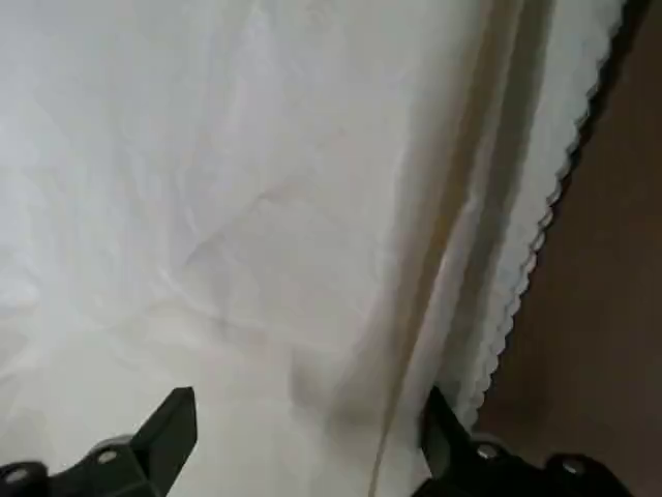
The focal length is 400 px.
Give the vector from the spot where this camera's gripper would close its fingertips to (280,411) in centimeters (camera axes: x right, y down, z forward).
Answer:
(-1.6, 2.1, 3.1)

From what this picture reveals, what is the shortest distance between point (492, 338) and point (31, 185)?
0.286 meters

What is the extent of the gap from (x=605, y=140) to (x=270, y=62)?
0.113 metres

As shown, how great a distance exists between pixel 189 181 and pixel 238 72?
0.055 meters

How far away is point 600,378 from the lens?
119mm

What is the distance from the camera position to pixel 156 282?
21.2 cm

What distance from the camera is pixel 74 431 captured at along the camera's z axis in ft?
0.977

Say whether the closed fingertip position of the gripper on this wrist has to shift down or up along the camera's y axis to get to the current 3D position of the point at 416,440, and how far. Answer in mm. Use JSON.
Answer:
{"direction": "down", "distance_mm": 18}

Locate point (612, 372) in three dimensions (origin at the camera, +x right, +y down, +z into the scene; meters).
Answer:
(0.083, 0.036, 0.117)

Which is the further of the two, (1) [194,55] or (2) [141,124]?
(2) [141,124]

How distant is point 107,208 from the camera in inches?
8.68

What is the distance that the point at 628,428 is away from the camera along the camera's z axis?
11.7cm

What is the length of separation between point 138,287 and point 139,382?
0.208ft

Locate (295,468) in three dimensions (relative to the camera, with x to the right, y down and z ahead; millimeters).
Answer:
(-18, 103, 189)

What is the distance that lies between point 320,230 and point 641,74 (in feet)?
0.352

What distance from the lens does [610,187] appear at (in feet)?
0.361

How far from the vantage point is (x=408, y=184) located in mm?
136

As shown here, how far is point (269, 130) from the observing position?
0.157 metres

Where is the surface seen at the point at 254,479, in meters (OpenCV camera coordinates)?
(-0.040, 0.118, 0.205)

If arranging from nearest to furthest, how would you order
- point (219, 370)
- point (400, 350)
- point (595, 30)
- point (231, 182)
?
point (595, 30) → point (400, 350) → point (231, 182) → point (219, 370)

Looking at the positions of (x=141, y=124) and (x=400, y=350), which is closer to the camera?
(x=400, y=350)

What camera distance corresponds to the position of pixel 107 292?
23.8 cm

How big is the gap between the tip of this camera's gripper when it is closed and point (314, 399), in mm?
23

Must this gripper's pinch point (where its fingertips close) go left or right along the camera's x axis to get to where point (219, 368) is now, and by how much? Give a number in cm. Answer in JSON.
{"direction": "left", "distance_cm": 4.8}

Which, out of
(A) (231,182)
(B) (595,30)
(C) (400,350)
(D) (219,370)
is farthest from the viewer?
(D) (219,370)

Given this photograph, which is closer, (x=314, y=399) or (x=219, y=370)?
(x=314, y=399)

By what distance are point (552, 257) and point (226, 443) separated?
0.598 ft
